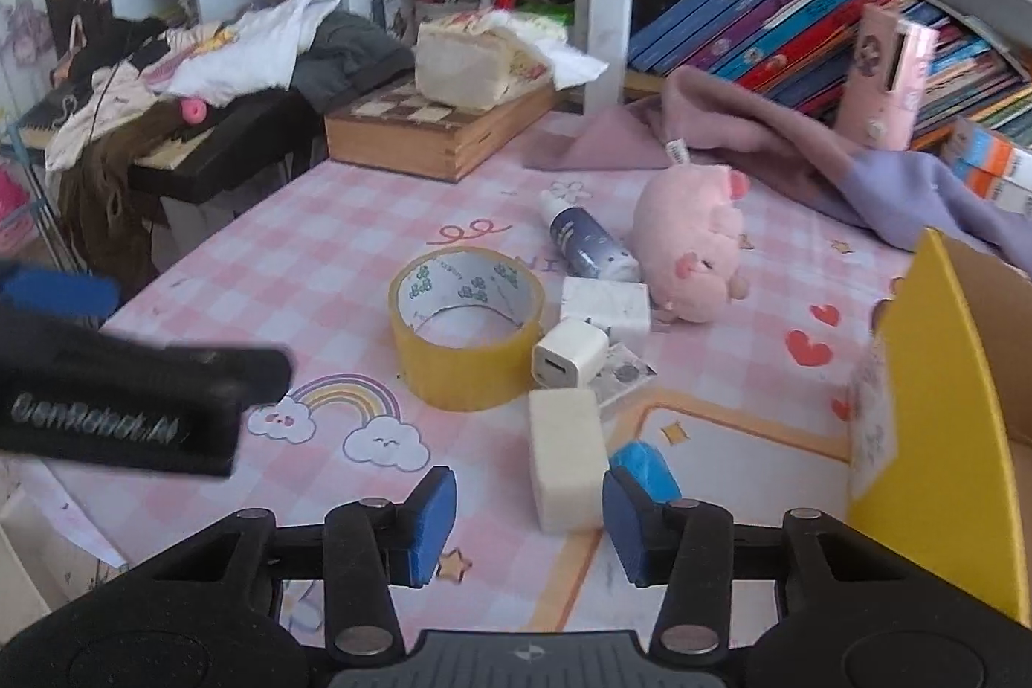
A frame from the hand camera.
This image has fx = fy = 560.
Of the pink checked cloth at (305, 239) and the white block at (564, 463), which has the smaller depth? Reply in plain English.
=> Of the pink checked cloth at (305, 239) and the white block at (564, 463), nearest the camera position is the white block.
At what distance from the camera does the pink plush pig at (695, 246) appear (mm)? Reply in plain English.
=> The camera is separated from the pink plush pig at (695, 246) by 310 mm.
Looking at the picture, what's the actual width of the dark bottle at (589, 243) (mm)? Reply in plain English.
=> In reality, the dark bottle at (589, 243) is 36 mm wide.
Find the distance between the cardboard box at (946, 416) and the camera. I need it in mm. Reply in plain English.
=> The estimated depth of the cardboard box at (946, 416) from the camera is 165 mm.
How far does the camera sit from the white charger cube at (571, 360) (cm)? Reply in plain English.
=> The white charger cube at (571, 360) sits 25.7 cm from the camera.
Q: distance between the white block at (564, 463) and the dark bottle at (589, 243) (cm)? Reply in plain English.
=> As the crow flies, the white block at (564, 463) to the dark bottle at (589, 243) is 16.9 cm.
